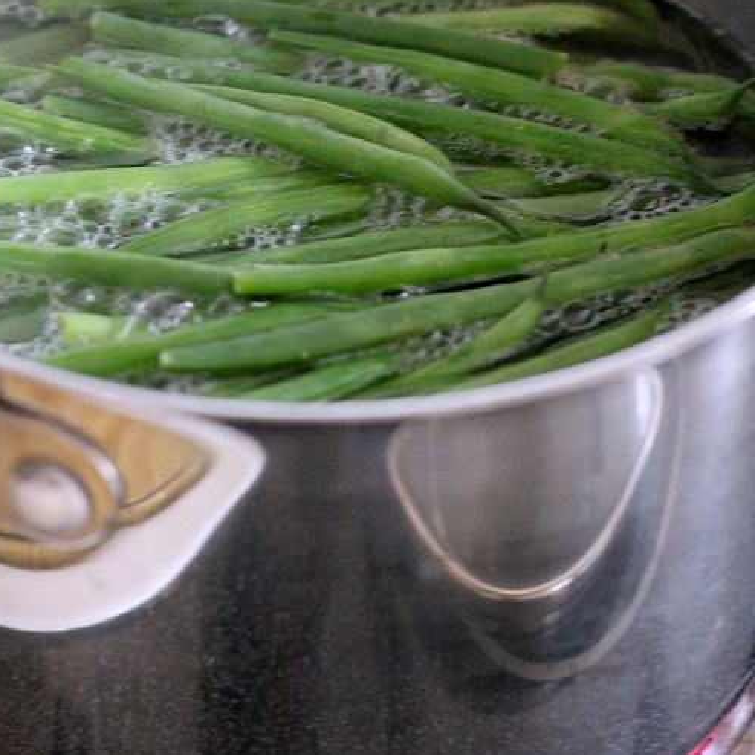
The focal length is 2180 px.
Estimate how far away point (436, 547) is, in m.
0.32
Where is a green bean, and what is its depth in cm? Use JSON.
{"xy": [471, 130], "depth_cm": 46.7}
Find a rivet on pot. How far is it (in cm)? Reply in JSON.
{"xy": [49, 499], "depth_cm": 32.2}
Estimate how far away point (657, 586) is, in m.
0.35
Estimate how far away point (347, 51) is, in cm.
49.7
